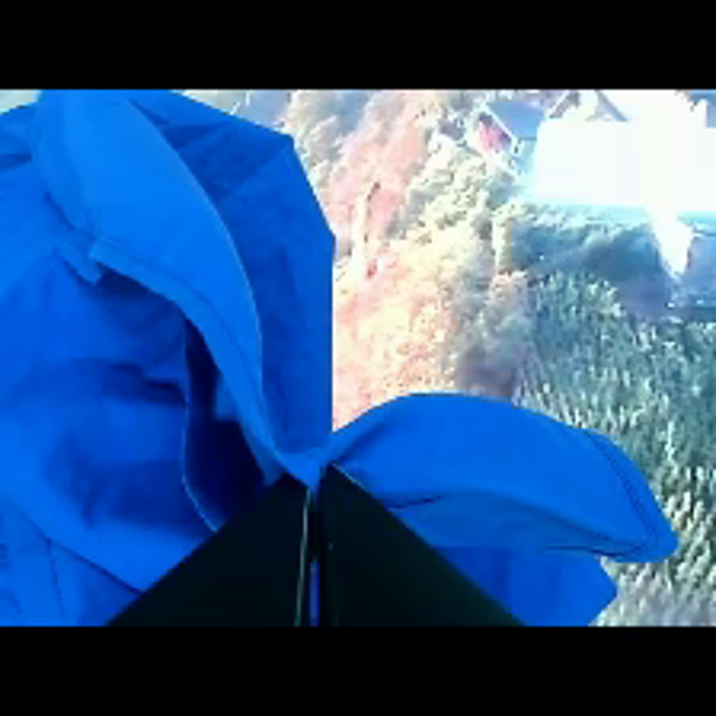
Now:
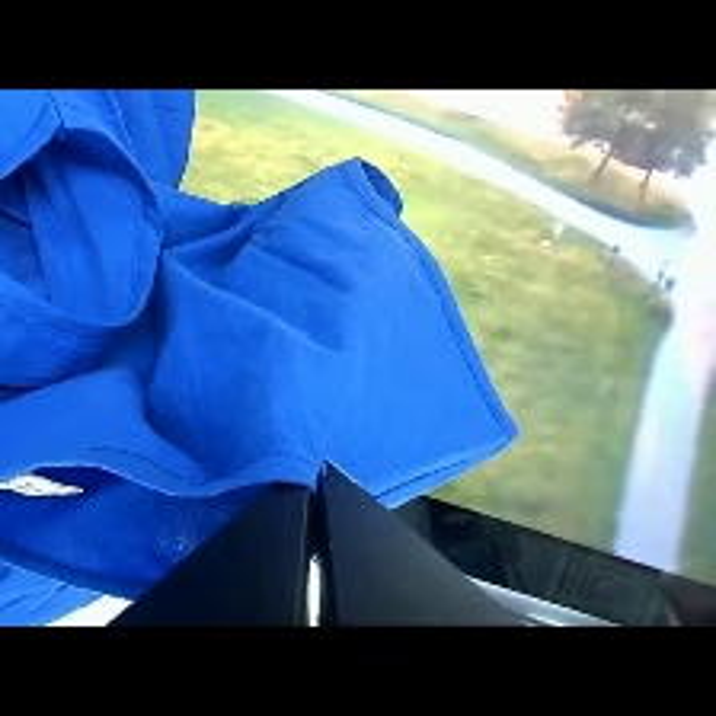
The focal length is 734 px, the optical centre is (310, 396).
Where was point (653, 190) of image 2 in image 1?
out of view
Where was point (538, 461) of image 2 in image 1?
out of view
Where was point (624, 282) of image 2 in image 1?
out of view
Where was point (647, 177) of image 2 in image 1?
out of view
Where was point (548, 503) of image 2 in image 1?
out of view
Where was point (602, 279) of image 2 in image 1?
out of view
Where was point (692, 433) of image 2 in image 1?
out of view
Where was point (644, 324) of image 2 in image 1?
out of view
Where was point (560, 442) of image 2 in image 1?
out of view
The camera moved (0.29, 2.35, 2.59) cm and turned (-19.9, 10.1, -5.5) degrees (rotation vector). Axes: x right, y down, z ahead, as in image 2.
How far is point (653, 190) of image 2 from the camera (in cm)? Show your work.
Same point in image 1: out of view, so can't triangulate
Depth ≈ 34.2 cm
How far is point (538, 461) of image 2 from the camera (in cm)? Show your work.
Same point in image 1: out of view, so can't triangulate
Depth ≈ 37.4 cm
